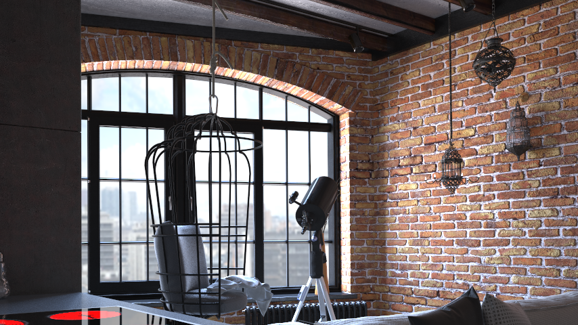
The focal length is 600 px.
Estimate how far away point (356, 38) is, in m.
4.82
